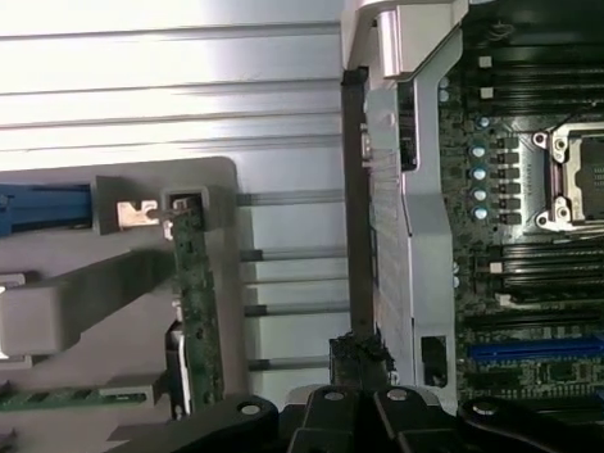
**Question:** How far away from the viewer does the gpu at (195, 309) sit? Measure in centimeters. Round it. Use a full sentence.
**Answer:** The camera is separated from the gpu at (195, 309) by 30 cm.

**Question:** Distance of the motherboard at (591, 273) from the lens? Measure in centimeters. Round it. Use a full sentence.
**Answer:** Measured from the camera, the motherboard at (591, 273) is 34 cm away.

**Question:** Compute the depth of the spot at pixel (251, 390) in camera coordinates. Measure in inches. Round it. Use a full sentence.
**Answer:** The z-distance from the camera to the spot at pixel (251, 390) is 15 in.

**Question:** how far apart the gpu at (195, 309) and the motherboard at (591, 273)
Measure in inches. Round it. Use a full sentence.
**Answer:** As the crow flies, the gpu at (195, 309) to the motherboard at (591, 273) is 10 in.

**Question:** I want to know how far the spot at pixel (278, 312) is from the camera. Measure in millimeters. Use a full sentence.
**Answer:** Along the camera's viewing axis, the spot at pixel (278, 312) is 370 mm out.

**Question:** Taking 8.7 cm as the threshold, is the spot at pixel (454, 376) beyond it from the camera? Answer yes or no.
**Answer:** yes

